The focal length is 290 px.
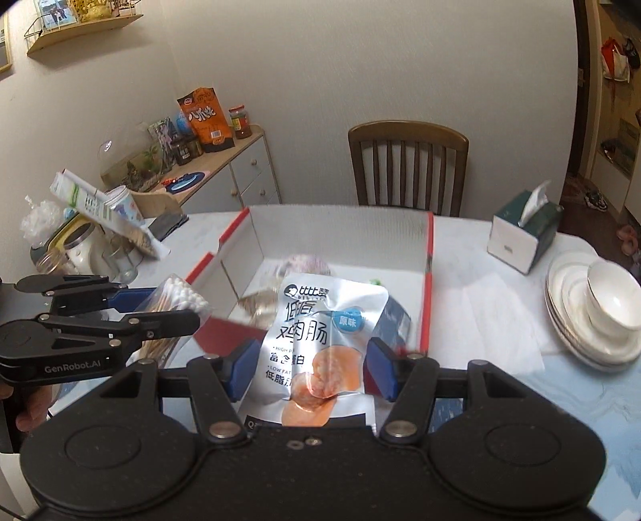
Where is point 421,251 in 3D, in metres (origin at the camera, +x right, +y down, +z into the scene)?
(0.153, -0.031, 0.406)

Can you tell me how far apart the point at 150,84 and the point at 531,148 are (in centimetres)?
152.5

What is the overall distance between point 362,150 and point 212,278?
36.02 inches

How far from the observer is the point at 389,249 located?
423 millimetres

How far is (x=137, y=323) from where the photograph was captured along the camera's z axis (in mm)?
156

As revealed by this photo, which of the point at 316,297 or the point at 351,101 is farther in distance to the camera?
the point at 351,101

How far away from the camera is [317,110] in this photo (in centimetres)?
103.8

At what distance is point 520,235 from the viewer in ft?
1.198

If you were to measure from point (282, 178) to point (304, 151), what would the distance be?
0.581 feet

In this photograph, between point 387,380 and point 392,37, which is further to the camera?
point 392,37

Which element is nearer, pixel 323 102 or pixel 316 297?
pixel 316 297

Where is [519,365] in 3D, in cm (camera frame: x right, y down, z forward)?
(25.3, 11.2, 29.1)

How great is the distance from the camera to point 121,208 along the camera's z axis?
65.0cm

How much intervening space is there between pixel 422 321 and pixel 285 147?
112.1cm

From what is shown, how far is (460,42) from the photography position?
699 mm

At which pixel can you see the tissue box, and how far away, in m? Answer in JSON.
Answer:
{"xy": [525, 237], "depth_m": 0.359}

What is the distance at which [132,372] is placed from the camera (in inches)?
3.08

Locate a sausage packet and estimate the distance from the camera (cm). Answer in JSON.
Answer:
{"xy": [316, 341], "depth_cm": 14.7}

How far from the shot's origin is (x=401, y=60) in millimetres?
819
